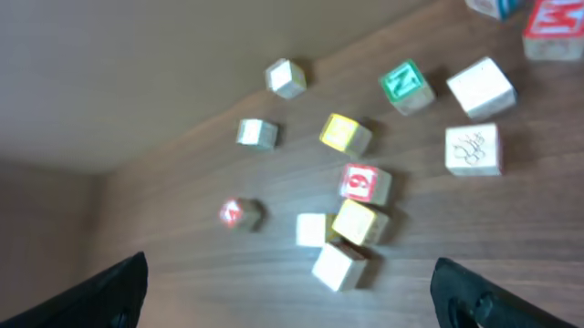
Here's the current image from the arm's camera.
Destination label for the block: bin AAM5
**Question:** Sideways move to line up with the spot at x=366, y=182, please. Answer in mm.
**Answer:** Around 64 millimeters to the right.

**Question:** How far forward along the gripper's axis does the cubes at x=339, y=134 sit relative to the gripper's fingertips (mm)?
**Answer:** Looks like 192 millimeters.

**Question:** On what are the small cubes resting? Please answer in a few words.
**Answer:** On a brown surface

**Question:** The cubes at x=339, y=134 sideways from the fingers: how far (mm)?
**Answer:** 46 millimeters to the right to line up with the cubes at x=339, y=134.

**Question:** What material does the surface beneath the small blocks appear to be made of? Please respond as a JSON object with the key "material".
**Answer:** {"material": "wood"}

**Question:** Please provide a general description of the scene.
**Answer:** A number of small blocks in white, yellow, red and green are scattered across a brown surface, and some of them bear letters or markings. Two dark gripper tips are visible at the lower edge of the view, and the left side of the image is blurred.

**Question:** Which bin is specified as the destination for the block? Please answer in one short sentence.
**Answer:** The specified destination is bin AAM5.

